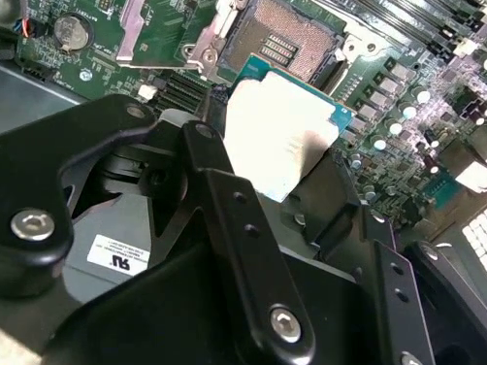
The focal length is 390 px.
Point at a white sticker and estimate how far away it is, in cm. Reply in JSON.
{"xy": [117, 255], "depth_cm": 18.1}
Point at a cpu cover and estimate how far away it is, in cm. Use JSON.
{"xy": [160, 7], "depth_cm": 22.1}
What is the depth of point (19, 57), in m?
0.241
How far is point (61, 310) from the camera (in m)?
0.063
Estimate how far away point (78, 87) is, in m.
0.252
